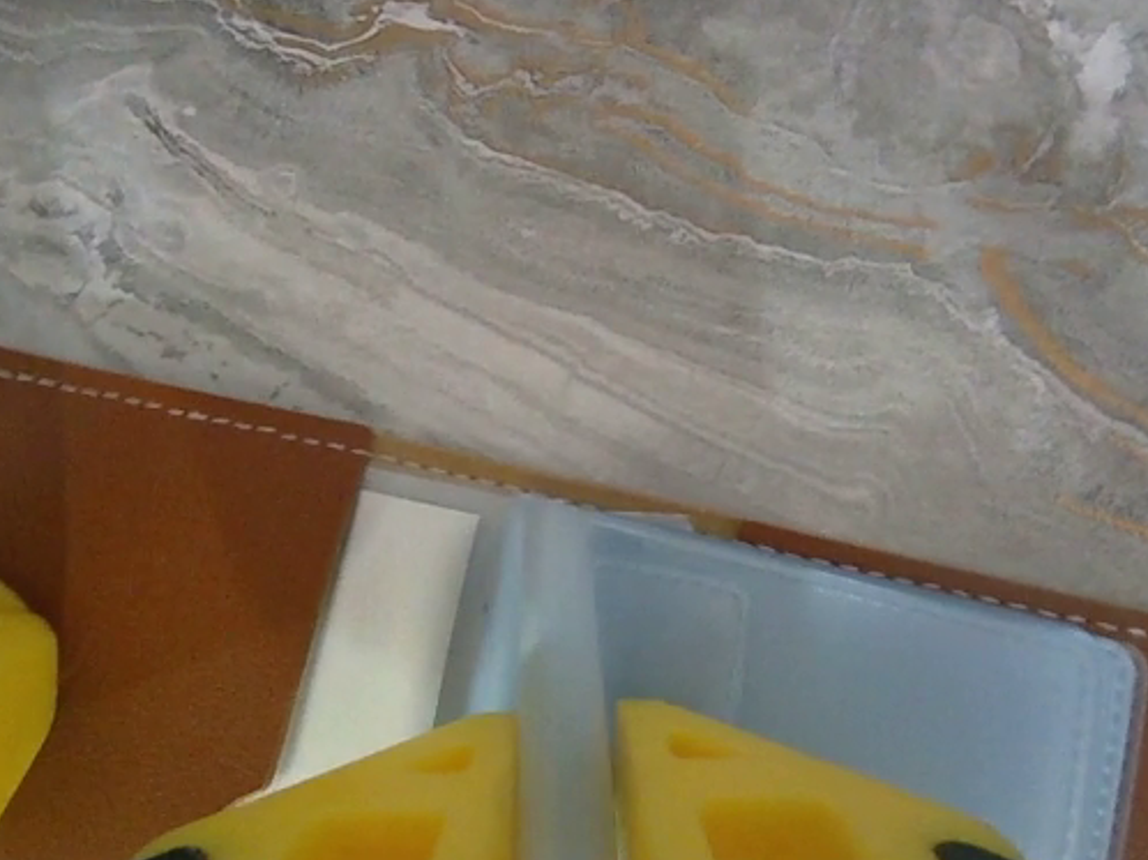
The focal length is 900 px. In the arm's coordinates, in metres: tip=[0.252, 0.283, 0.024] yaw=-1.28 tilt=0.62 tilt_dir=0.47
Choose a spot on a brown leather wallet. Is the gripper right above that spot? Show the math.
Brown leather wallet: at (167, 519)
Where the gripper would land: (571, 752)
Error right in the picture ~ -0.051 m
Error up in the picture ~ 0.026 m
Picture right, in the arm's axes = (cos(yaw), sin(yaw)) = (cos(-1.28), sin(-1.28)) = (0.287, -0.958)
Picture up, in the arm's axes = (-sin(yaw), cos(yaw)) = (0.958, 0.287)
Move = error right * picture right + error up * picture up = -0.051 * (0.287, -0.958) + 0.026 * (0.958, 0.287) = (0.010, 0.056) m
Goal = tip + move = (0.252, 0.283) + (0.010, 0.056) = (0.262, 0.339) m
Distance to move = sqrt(0.010**2 + 0.056**2) = 0.057 m
Lined up (within 0.02 m)? 0.057 >= 0.02, so no
